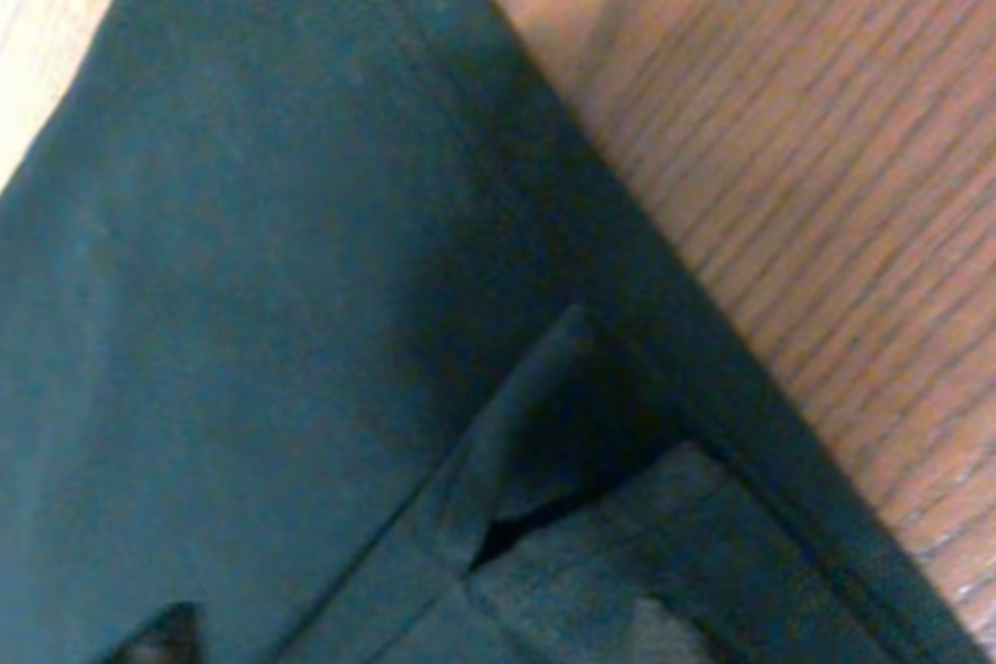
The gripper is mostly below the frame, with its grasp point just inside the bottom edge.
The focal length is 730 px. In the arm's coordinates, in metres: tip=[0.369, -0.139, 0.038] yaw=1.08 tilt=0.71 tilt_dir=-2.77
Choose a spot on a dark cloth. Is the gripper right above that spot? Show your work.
Dark cloth: pixel (214, 409)
Going straight down, the gripper lands at: (560, 584)
Error right in the image: about -0.094 m
Error up in the image: about 0.031 m
Image right, in the arm's axes = (cos(yaw), sin(yaw)) = (cos(1.08), sin(1.08)) = (0.471, 0.882)
Image up, in the arm's axes = (-sin(yaw), cos(yaw)) = (-0.882, 0.471)
Move = error right * image right + error up * image up = -0.094 * (0.471, 0.882) + 0.031 * (-0.882, 0.471) = (-0.072, -0.068) m
Target = tip + move = (0.369, -0.139) + (-0.072, -0.068) = (0.297, -0.207) m
Distance to move = sqrt((-0.072)^2 + (-0.068)^2) = 0.099 m
Lined up (within 0.02 m)? 0.099 >= 0.02, so no
